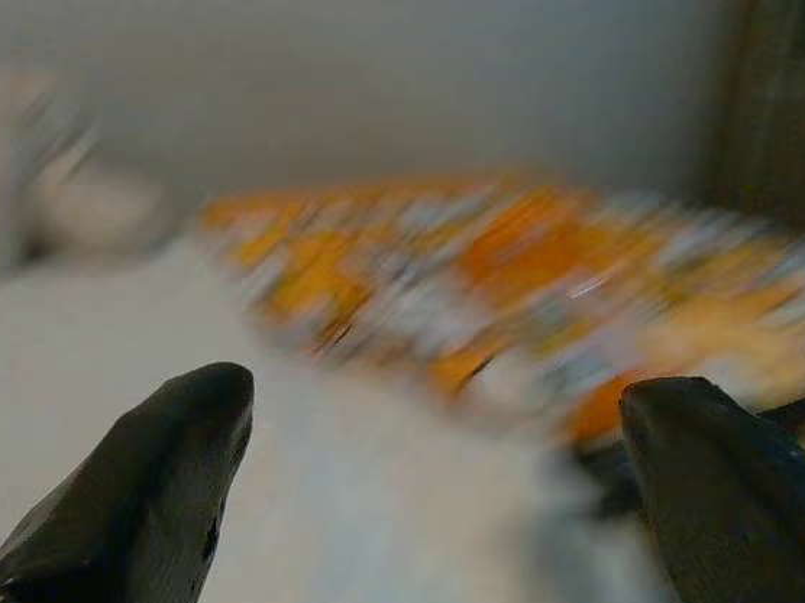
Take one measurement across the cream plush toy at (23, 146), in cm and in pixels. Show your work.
True size ≈ 26.7 cm
Opposite edges: (8, 65), (42, 246)
Size in the image = √((42 - 8)² + (246 - 65)²) = 184 px
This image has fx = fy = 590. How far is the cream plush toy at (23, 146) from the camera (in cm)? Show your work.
Distance from the camera = focal length · true size / size in the image = 590 · 26.7 / 184 = 85.6 cm
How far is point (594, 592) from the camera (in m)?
0.35
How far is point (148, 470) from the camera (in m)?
0.07
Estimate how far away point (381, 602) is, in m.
0.35
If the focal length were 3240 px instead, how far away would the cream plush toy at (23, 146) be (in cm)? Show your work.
Distance from the camera = focal length · true size / size in the image = 3240 · 26.7 / 184 = 470.2 cm
